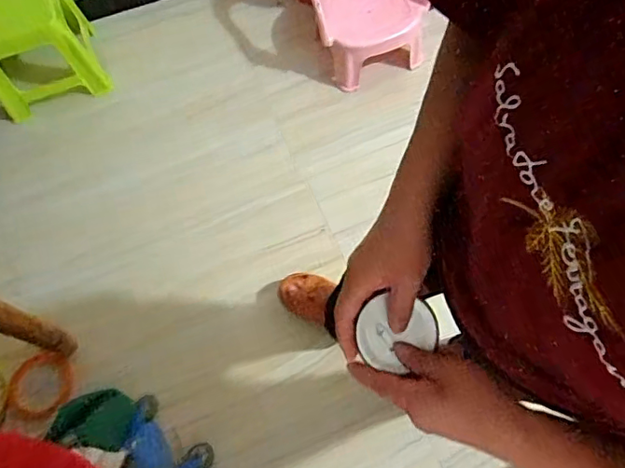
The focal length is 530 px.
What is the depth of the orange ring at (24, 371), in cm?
119.7
